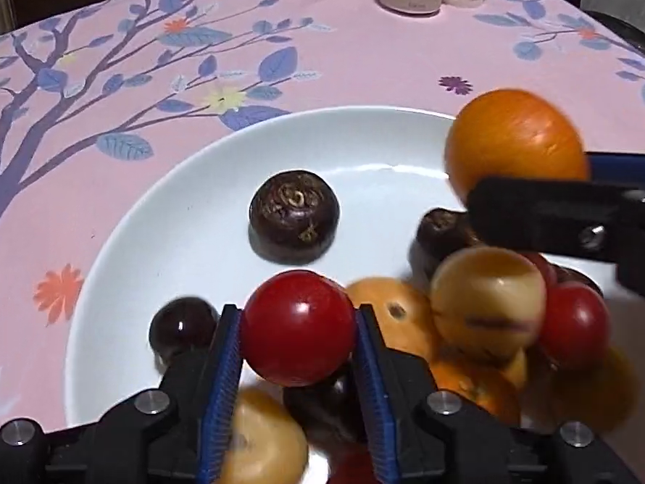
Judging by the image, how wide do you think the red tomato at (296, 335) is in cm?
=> Approximately 2.9cm.
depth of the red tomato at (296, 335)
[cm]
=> Maybe 10.3cm.
